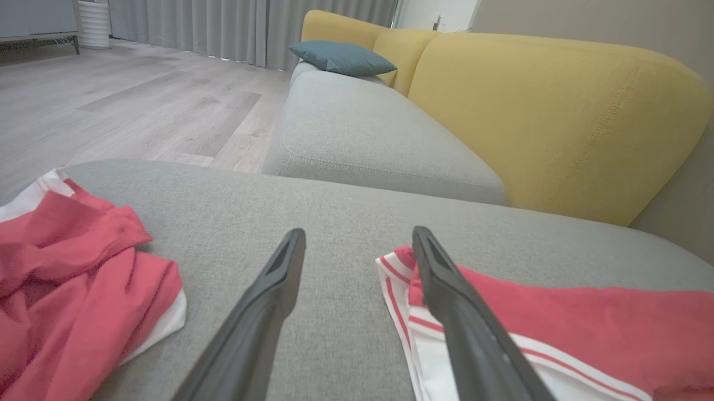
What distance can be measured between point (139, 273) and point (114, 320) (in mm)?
37

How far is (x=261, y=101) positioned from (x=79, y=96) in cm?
97.9

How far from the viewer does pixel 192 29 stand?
9.395ft

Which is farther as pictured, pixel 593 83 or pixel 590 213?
pixel 590 213

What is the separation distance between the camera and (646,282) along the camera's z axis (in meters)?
0.315

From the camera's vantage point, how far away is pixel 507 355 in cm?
6.1

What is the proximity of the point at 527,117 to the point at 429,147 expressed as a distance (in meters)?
0.265

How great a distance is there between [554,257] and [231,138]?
4.418 feet

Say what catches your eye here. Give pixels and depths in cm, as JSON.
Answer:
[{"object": "yellow backrest", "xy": [558, 112], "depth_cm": 58.1}]

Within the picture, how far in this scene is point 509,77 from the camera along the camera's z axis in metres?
0.743

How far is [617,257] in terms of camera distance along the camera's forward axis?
0.354m

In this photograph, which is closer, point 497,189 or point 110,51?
point 497,189

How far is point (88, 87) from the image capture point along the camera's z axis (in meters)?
1.454

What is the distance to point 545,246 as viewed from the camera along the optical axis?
0.333 meters

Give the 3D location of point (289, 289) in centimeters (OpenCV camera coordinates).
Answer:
(-2.0, 2.3, 8.1)

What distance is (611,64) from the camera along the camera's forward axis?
1.662 ft

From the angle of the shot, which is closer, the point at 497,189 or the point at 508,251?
the point at 508,251

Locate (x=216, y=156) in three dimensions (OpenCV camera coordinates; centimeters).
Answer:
(-58.1, -23.6, 112.2)
